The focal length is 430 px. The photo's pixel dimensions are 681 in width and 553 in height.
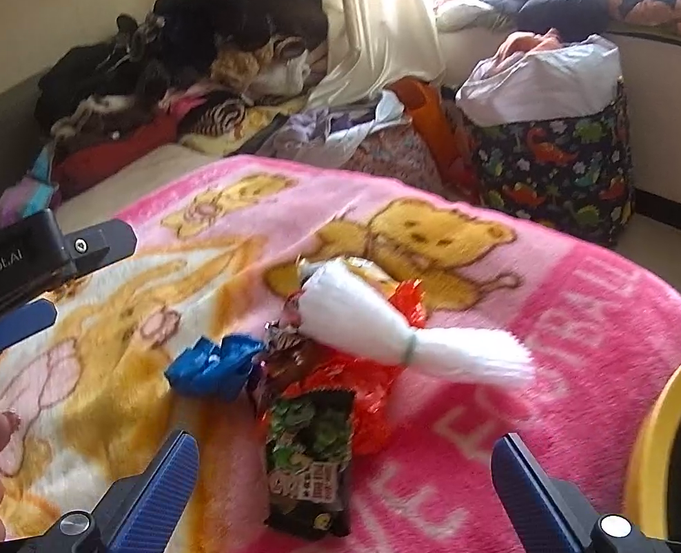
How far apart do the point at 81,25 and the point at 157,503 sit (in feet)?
8.339

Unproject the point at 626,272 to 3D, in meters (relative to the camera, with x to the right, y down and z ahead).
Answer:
(0.248, -0.011, 0.309)

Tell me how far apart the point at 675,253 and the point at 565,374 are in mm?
1222

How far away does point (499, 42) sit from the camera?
1376mm

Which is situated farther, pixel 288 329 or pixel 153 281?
pixel 153 281

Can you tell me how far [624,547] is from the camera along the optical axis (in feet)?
0.185

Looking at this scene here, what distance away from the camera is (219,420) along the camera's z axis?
0.263 meters

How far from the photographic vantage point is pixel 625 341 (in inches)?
9.80

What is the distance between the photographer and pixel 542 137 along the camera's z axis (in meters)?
0.990

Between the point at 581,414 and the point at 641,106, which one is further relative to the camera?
the point at 641,106

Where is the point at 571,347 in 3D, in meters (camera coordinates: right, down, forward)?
(0.160, 0.045, 0.259)

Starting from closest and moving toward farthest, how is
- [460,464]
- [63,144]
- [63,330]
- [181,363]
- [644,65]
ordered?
1. [460,464]
2. [181,363]
3. [63,330]
4. [644,65]
5. [63,144]

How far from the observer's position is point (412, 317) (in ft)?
0.890

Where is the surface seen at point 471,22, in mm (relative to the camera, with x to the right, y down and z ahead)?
(511, -1039, 1423)

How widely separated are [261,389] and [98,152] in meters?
1.460

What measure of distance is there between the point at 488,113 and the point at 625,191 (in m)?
0.487

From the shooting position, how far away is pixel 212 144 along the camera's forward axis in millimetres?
1565

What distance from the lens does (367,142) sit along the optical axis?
137.0 centimetres

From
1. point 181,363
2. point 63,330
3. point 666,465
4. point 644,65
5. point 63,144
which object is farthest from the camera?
point 63,144

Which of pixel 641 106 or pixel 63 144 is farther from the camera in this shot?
pixel 63 144

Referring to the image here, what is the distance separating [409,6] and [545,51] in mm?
785

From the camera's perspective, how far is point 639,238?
1.131 metres

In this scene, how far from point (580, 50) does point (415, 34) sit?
786 millimetres
